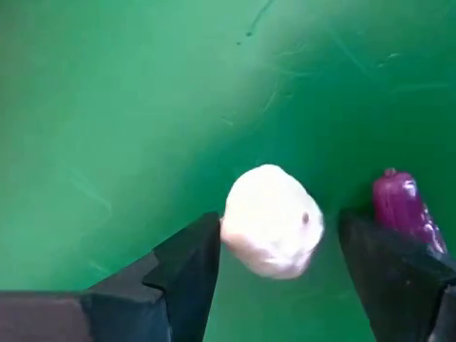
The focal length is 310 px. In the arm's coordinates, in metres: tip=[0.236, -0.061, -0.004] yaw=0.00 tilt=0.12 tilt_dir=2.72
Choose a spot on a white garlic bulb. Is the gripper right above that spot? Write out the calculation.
White garlic bulb: pixel (272, 220)
Going straight down, the gripper lands at: (278, 227)
Error right in the picture ≈ -0.002 m
Error up in the picture ≈ 0.007 m
Picture right, in the arm's axes = (cos(yaw), sin(yaw)) = (cos(0.00), sin(0.00)) = (1.000, 0.000)
Picture up, in the arm's axes = (-sin(yaw), cos(yaw)) = (0.000, 1.000)
Move = error right × picture right + error up × picture up = -0.002 × (1.000, 0.000) + 0.007 × (0.000, 1.000) = (-0.002, 0.007) m
New position = tip + move = (0.236, -0.061) + (-0.002, 0.007) = (0.234, -0.054) m
Distance to move = √((-0.002)² + 0.007²) = 0.007 m
Lined up (within 0.02 m)? 0.007 < 0.02, so yes
